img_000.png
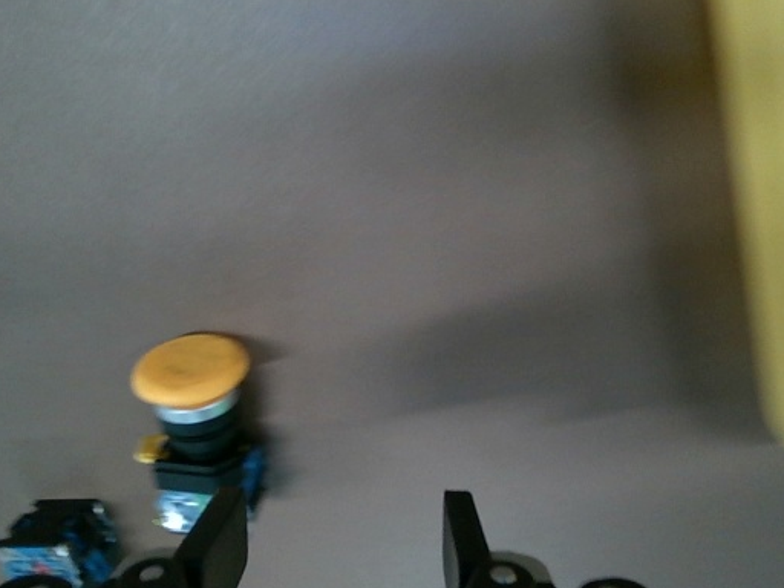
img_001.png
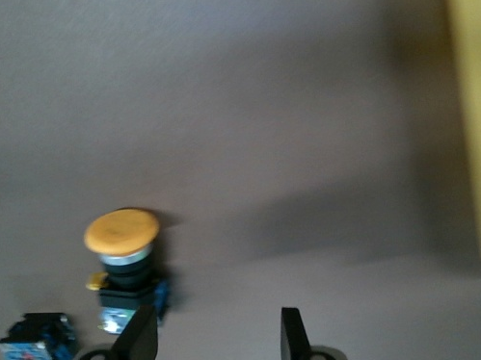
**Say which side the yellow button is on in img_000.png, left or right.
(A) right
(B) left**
B

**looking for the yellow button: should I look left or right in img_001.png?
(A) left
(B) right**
A

